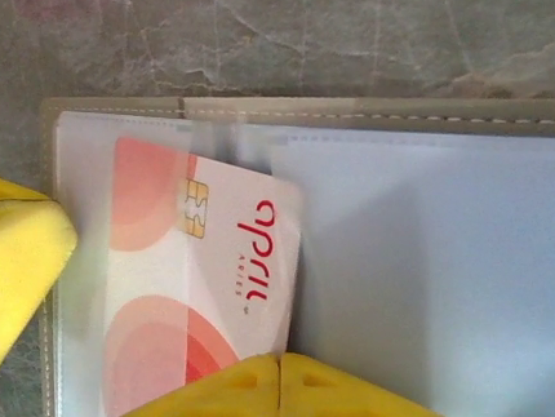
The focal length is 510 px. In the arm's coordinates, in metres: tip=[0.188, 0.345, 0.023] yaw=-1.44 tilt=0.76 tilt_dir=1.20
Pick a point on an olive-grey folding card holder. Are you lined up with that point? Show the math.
Olive-grey folding card holder: at (445, 298)
Going straight down, the gripper lands at: (300, 371)
Error right in the picture ≈ 0.028 m
Error up in the picture ≈ 0.021 m
Picture right, in the arm's axes = (cos(yaw), sin(yaw)) = (cos(-1.44), sin(-1.44)) = (0.130, -0.991)
Picture up, in the arm's axes = (-sin(yaw), cos(yaw)) = (0.991, 0.130)
Move = error right × picture right + error up × picture up = 0.028 × (0.130, -0.991) + 0.021 × (0.991, 0.130) = (0.024, -0.025) m
Goal = tip + move = (0.188, 0.345) + (0.024, -0.025) = (0.212, 0.320) m
Distance to move = √(0.024² + (-0.025)²) = 0.035 m
Lined up (within 0.02 m)? 0.035 ≥ 0.02, so no
